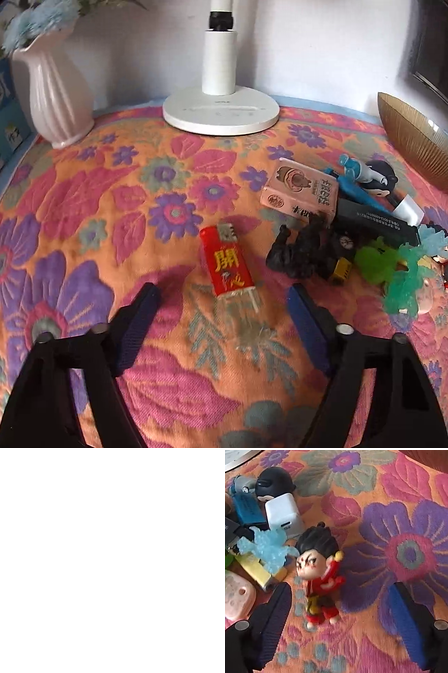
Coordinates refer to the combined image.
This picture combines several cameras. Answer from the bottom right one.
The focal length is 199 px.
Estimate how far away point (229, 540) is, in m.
0.142
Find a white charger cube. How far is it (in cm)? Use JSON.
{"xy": [284, 517], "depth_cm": 15.0}
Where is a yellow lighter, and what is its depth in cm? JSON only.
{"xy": [259, 569], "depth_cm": 14.0}
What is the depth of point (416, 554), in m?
0.137
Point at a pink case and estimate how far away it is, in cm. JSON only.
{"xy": [233, 596], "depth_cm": 12.9}
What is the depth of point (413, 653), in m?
0.070
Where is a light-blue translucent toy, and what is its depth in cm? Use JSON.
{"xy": [268, 548], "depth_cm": 13.6}
